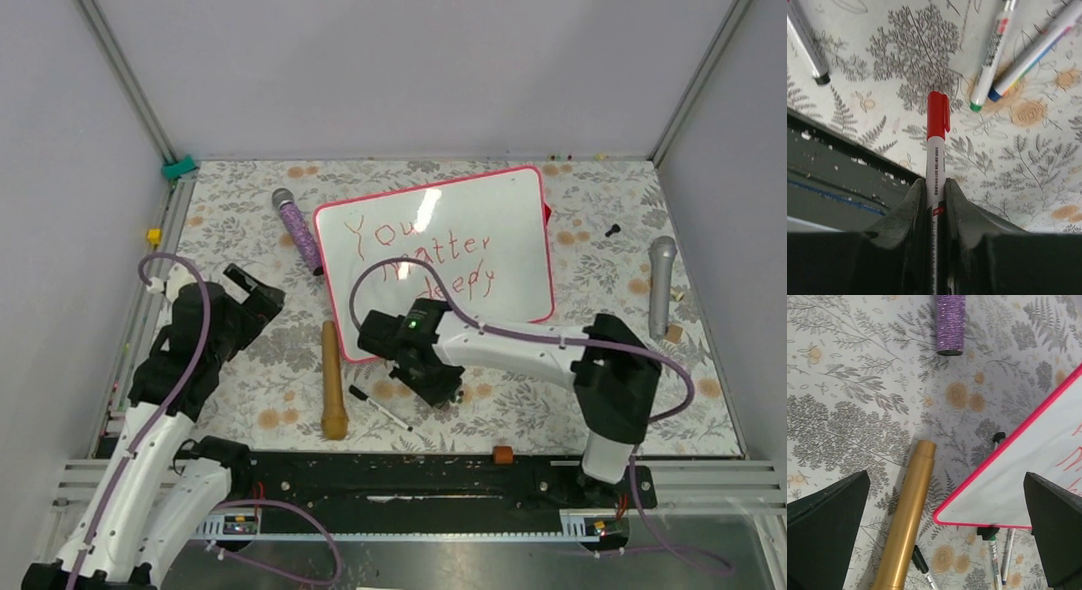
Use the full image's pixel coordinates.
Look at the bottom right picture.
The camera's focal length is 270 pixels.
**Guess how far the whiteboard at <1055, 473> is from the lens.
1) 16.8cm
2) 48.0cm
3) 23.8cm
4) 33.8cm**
4)

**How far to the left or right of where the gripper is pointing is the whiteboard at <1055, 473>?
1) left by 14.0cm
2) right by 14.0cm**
2)

